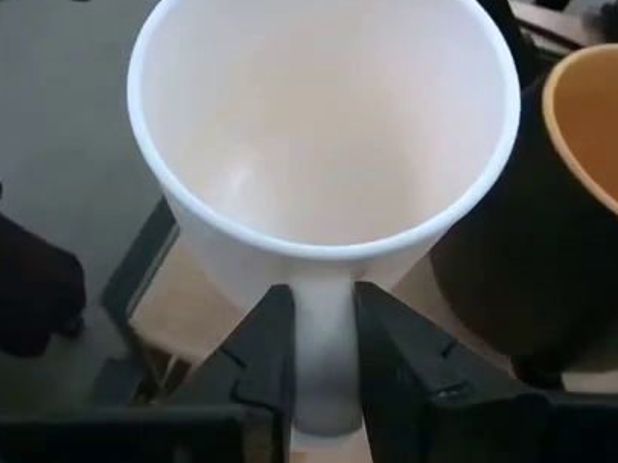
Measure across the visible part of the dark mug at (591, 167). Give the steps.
Actual span ≈ 9.7 cm
Edge pixels: (591, 47), (591, 340)
Span in pixels = 340 - 47 = 293 px
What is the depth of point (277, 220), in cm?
16.1
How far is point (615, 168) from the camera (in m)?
0.19
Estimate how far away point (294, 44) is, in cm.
13.8
